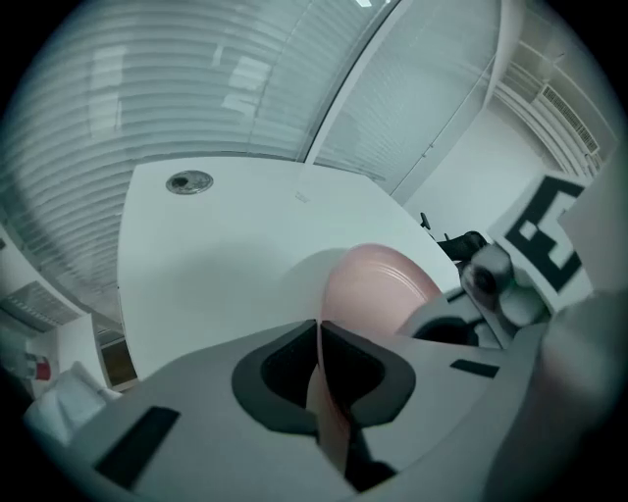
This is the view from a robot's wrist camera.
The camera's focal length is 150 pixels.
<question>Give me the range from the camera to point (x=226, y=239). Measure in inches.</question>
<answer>5.5 in</answer>
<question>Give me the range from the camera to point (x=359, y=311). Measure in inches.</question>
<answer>5.9 in</answer>
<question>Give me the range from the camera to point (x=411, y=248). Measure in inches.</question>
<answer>13.2 in</answer>
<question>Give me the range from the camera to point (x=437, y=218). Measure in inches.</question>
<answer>68.4 in</answer>
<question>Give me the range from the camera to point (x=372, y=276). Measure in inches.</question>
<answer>6.9 in</answer>
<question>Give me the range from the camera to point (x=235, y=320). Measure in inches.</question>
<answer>4.0 in</answer>
